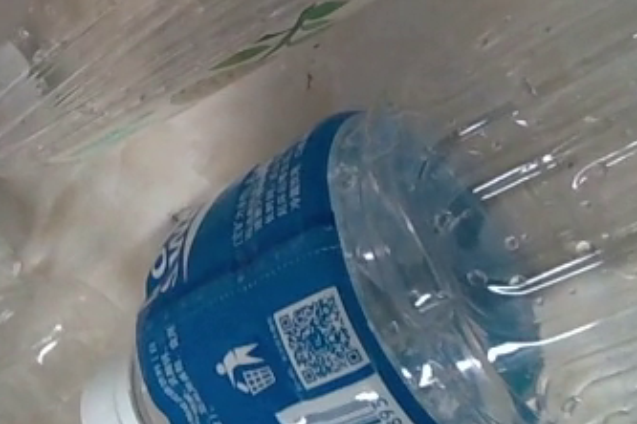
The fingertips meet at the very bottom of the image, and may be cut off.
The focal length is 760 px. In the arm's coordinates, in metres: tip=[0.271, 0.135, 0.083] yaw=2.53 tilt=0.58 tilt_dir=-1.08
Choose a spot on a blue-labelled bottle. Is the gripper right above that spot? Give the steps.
Blue-labelled bottle: at (324, 369)
Where the gripper would land: (354, 365)
Offset right in the image ~ -0.005 m
Offset up in the image ~ -0.002 m
Image right, in the arm's axes = (cos(yaw), sin(yaw)) = (cos(2.53), sin(2.53)) = (-0.819, 0.574)
Image up, in the arm's axes = (-sin(yaw), cos(yaw)) = (-0.574, -0.819)
Move = offset right * image right + offset up * image up = -0.005 * (-0.819, 0.574) + (-0.002) * (-0.574, -0.819) = (0.005, -0.001) m
Goal = tip + move = (0.271, 0.135) + (0.005, -0.001) = (0.276, 0.134) m
Distance to move = sqrt(0.005**2 + (-0.001)**2) = 0.005 m
Lined up (within 0.02 m)? 0.005 < 0.02, so yes
